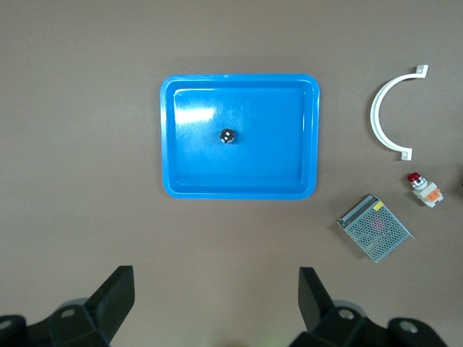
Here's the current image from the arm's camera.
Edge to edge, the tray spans 33 cm.
